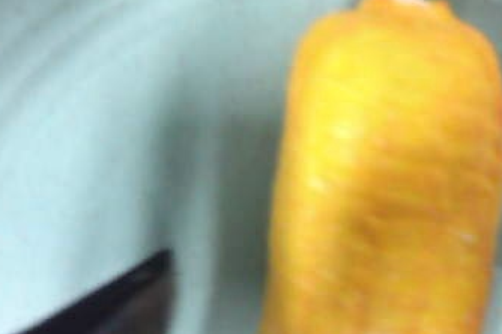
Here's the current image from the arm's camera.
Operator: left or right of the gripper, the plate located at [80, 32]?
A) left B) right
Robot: A
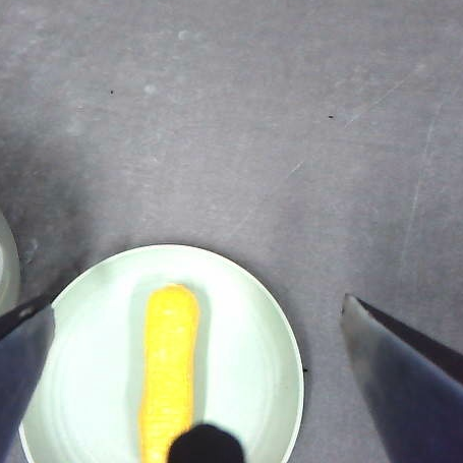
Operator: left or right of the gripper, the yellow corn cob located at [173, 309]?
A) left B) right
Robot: A
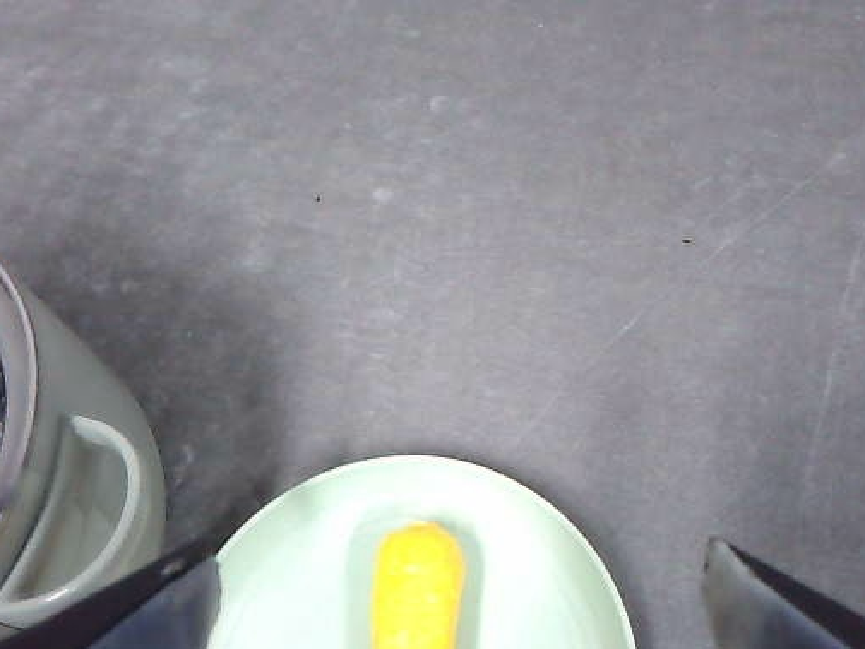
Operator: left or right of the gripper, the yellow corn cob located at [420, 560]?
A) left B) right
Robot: A
